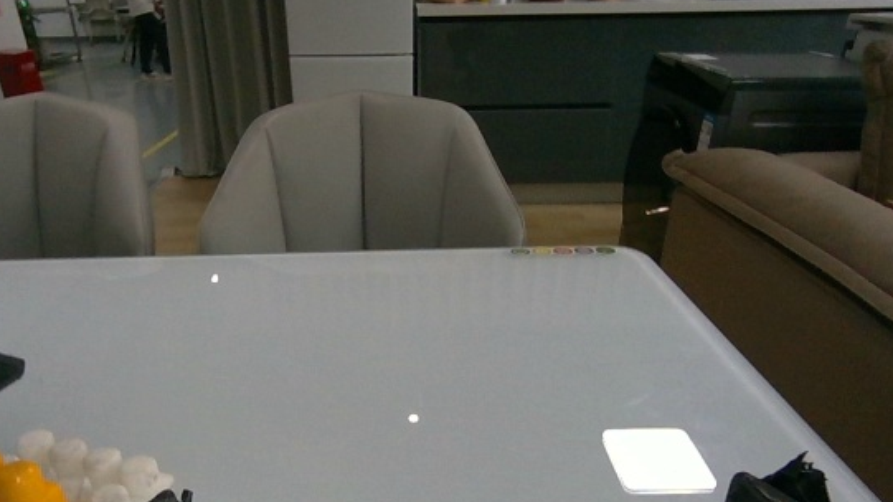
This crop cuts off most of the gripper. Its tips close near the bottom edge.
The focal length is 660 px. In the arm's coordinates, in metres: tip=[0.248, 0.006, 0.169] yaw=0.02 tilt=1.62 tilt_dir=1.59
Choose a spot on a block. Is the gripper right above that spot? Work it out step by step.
Block: at (7, 497)
Going straight down, the gripper lands: below the picture
Gap right in the picture: about -0.236 m
Gap up in the picture: about 0.226 m
Picture right, in the arm's axes = (cos(yaw), sin(yaw)) = (cos(0.02), sin(0.02)) = (1.000, 0.020)
Picture up, in the arm's axes = (-sin(yaw), cos(yaw)) = (-0.020, 1.000)
Move = gap right * picture right + gap up * picture up = -0.236 * (1.000, 0.020) + 0.226 * (-0.020, 1.000) = (-0.241, 0.221) m
Goal = tip + move = (0.248, 0.006) + (-0.241, 0.221) = (0.007, 0.227) m
Distance to move = sqrt((-0.241)^2 + 0.221^2) = 0.327 m
Lined up (within 0.02 m)? 0.327 >= 0.02, so no
